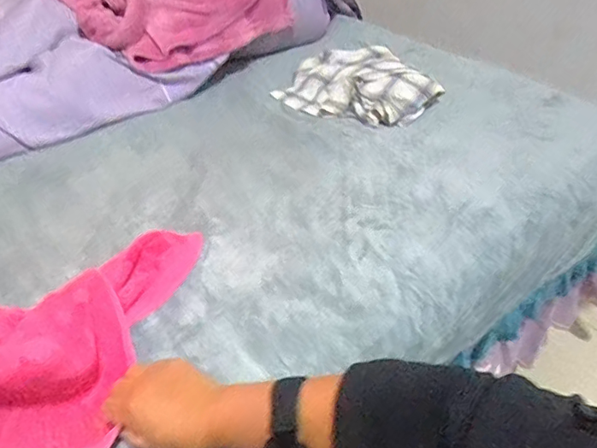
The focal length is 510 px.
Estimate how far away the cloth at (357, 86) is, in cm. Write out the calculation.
Edges: (270, 94), (444, 90)
Real size ≈ 33.4 cm
Apparent size = √((444 - 270)² + (94 - 90)²) = 174 px
Distance from the camera = focal length × real size / apparent size = 510 × 33.4 / 174 = 97.9 cm
